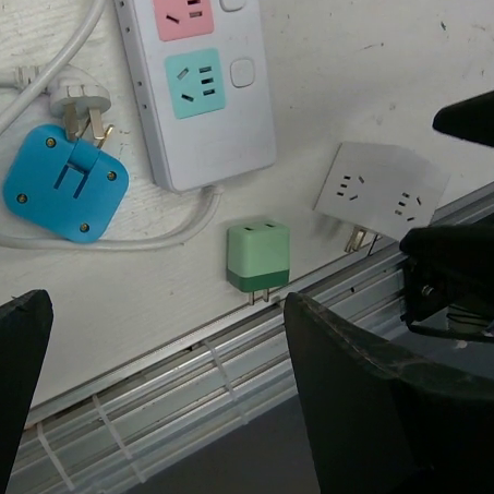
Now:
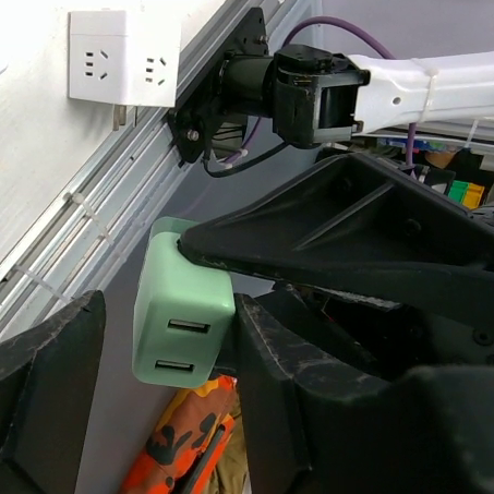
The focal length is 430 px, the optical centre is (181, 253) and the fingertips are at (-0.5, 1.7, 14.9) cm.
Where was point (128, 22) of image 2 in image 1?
[395, 155]
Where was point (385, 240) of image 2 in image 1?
out of view
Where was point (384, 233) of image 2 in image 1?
out of view
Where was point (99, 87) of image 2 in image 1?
[346, 207]
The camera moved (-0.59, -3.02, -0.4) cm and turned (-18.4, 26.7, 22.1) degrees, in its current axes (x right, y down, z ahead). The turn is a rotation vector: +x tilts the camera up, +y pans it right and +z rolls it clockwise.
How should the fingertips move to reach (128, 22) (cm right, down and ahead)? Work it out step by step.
In image 1: (395, 155)
Lens distortion: small
With the camera's turn undone = (395, 155) rotated by (18.4, -26.7, -22.1) degrees = (115, -31)
Shift in y = -31 − 22 = -53 px
Pixels from centre = -31 − 253 = -284 px
Depth = (focal length × move down − pixels from centre × move ahead) / shift = (430 × (-3.02) − (-284) × (-0.4)) / (-53) = (-1298.6 − 113.6) / (-53) = -1412.2 / (-53) = 26.6 cm
Right of the camera ≈ -3.3 cm
Down from the camera ≈ -14.5 cm
From the fingertips = (right, down, depth) − fingertips = (-3.3, -14.5, 26.6) − (-0.5, 1.7, 14.9) = (-2.8, -16.2, 11.7) cm
Is that point where the fingertips would close? no
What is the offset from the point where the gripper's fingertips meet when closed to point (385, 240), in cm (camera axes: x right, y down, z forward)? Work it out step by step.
In image 1: out of view, so can't triangulate
Depth by eye ≈ 14.9 cm
Right of the camera = (x − centre x) × depth / focal length = (385 − 181) × 14.9 / 430 = 7.1 cm
Down from the camera = (y − centre y) × depth / focal length = (240 − 253) × 14.9 / 430 = -0.5 cm
From the fingertips = (right, down, depth) − fingertips = (7.1, -0.5, 14.9) − (-0.5, 1.7, 14.9) = (7.6, -2.2, 0.0) cm
Is that point where the fingertips would close? no
